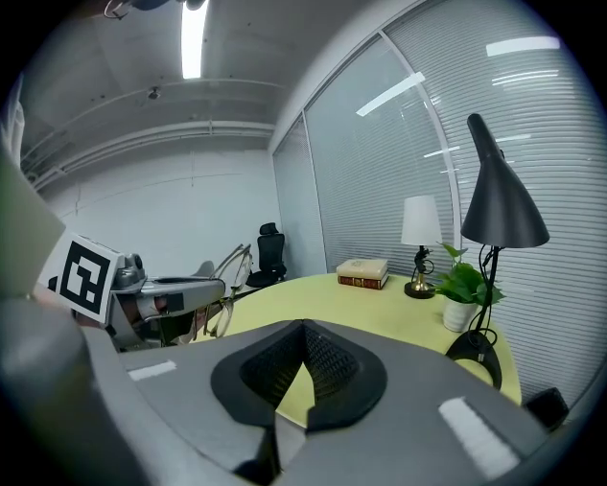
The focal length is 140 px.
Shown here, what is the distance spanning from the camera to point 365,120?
30.89 inches

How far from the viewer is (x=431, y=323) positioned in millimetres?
307

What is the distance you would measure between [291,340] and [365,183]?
1064 mm

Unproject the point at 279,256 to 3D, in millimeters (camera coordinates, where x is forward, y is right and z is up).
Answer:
(2159, -362, -203)

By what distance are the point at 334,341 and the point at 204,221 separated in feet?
8.390

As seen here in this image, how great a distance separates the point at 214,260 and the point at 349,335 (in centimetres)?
249.6

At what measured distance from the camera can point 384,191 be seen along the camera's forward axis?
819mm

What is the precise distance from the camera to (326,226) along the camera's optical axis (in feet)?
4.568

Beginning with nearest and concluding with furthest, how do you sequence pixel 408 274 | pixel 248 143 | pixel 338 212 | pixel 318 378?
pixel 318 378 < pixel 408 274 < pixel 338 212 < pixel 248 143

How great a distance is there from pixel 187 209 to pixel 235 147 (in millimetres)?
1369

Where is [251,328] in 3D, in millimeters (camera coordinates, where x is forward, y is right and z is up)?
(441, -179, -294)

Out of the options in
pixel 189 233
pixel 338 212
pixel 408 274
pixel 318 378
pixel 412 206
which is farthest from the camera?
pixel 189 233

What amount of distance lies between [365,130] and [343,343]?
118.9cm

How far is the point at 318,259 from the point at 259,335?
1532 mm

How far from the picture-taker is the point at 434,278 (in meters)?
0.560

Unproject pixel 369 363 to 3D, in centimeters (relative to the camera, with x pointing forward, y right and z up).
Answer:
(5.3, 3.1, -5.8)

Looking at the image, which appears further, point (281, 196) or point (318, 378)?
point (281, 196)

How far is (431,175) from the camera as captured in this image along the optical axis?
1.811 feet

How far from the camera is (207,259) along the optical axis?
205.8cm

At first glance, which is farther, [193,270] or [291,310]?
[193,270]

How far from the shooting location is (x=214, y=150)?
2.054 meters

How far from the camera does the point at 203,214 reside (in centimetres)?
203.1

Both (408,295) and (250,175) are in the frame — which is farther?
(250,175)
